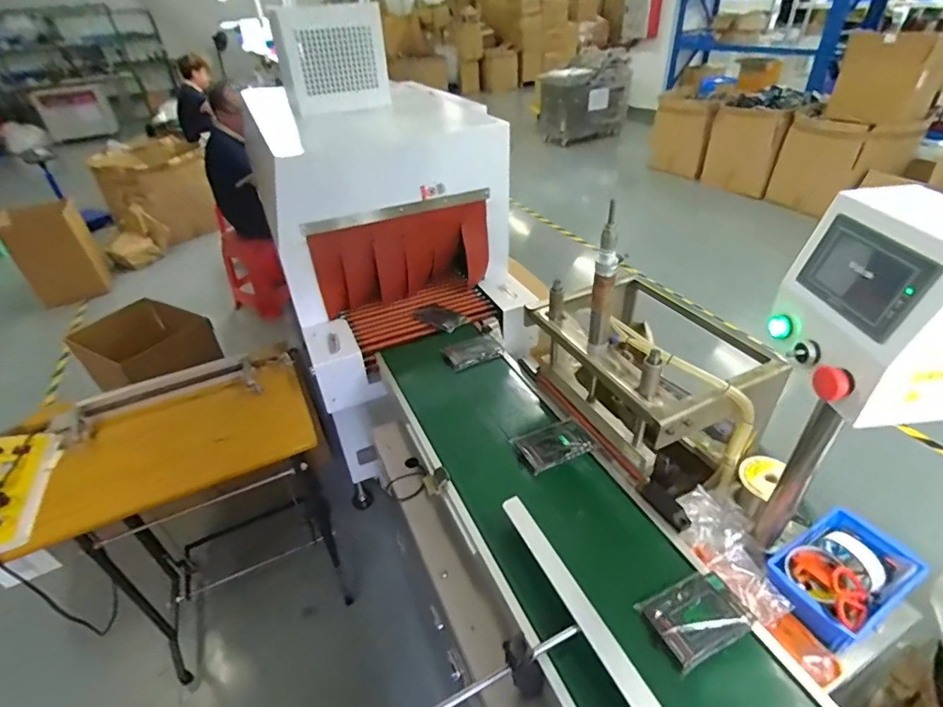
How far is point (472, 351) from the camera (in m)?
1.202
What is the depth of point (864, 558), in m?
0.719
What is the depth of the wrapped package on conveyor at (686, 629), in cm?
66.9
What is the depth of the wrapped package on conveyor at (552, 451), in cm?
94.0
